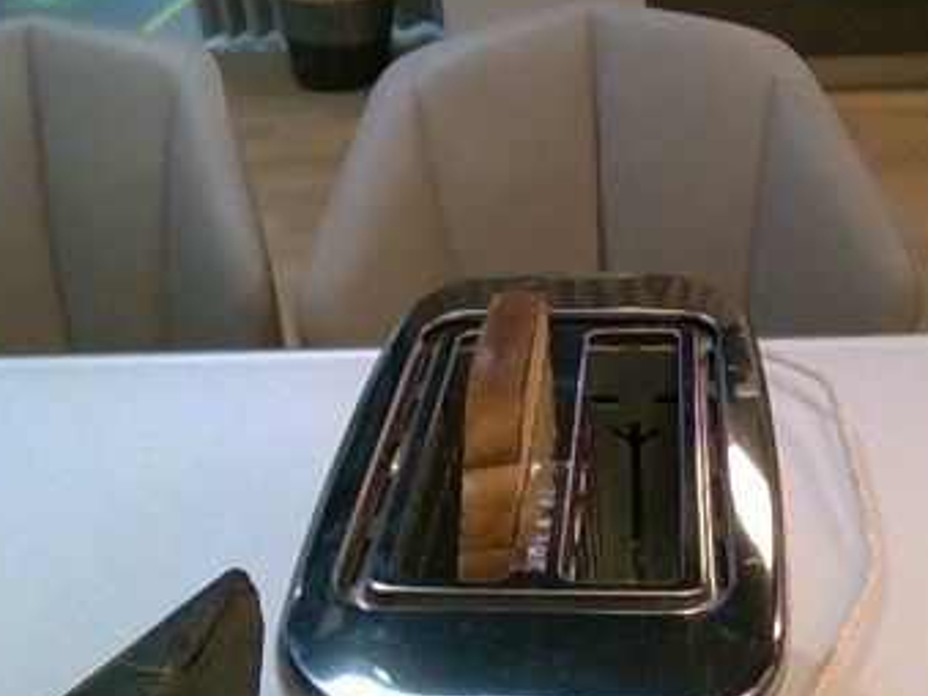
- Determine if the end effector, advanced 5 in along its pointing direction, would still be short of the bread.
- Yes
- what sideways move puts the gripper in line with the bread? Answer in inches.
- Should be 1.8 in to the left.
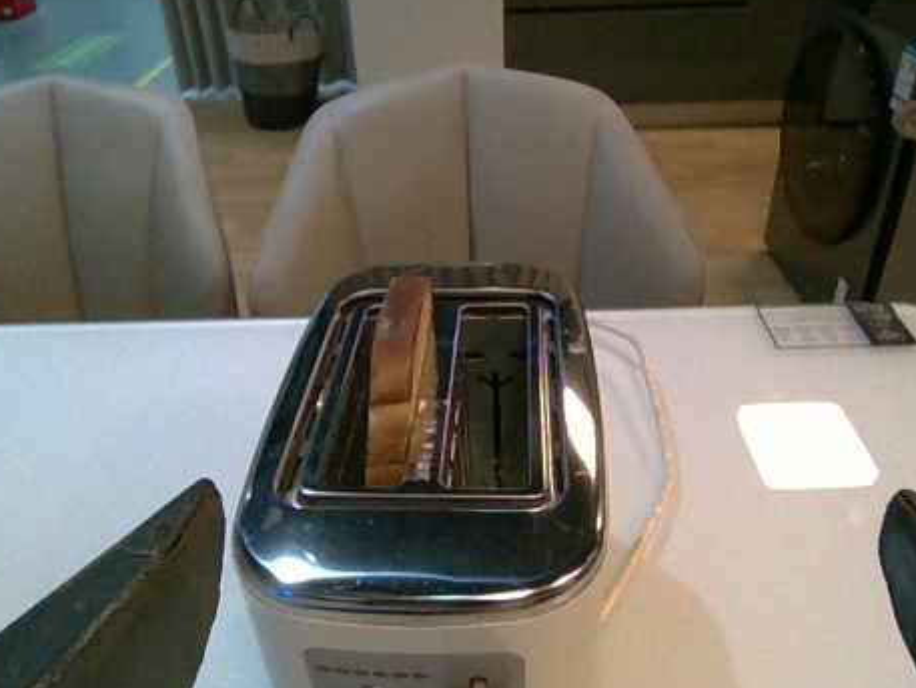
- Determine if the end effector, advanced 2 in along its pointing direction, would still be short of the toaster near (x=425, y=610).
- Yes
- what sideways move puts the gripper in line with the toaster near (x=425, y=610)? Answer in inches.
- Should be 1.2 in to the left.
